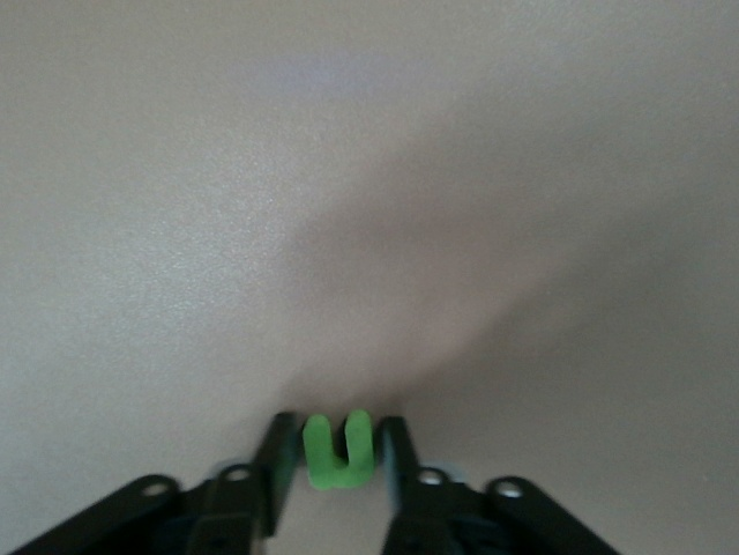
> Where along the depth axis is the point at 119,82, counting from the camera? In inches, please. Tell me briefly.
The distance between the lens and the point at 119,82 is 5.8 inches.
> How far away does the point at 237,41 sit from the point where this was shot? In inches, please. Tell me briefly.
From where the picture was taken, the point at 237,41 is about 5.6 inches away.
> How far away does the point at 587,470 sit from the point where this was shot? In inches, please. Tell me briefly.
The point at 587,470 lies at roughly 6.1 inches from the camera.
> Let me know whether the point at 266,90 is farther from the camera than 4 inches. Answer yes or no.
Yes.
> What is the distance between the camera and the point at 349,374? In inches, please. Tell me briefly.
From the viewpoint of this photo, the point at 349,374 is 6.1 inches away.
